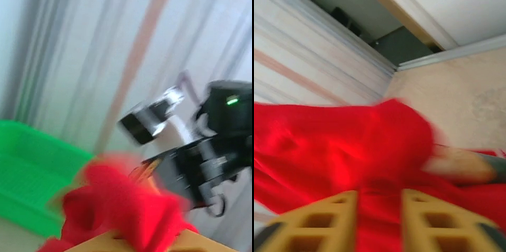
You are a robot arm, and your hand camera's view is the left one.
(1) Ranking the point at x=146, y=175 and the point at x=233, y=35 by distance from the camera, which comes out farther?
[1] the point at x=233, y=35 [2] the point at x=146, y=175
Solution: 1
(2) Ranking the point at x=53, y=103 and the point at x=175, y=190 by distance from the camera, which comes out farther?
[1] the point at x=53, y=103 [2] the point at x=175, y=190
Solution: 1
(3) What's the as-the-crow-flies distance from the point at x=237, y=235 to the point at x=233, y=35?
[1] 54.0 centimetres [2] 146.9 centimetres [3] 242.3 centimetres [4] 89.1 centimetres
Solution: 1
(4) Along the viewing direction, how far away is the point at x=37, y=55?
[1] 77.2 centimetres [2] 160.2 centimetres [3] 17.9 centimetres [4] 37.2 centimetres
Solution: 1
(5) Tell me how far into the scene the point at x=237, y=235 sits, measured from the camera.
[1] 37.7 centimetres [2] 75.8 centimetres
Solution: 2
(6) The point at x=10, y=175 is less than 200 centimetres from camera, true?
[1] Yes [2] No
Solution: 1
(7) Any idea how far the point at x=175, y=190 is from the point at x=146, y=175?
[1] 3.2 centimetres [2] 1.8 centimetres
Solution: 1
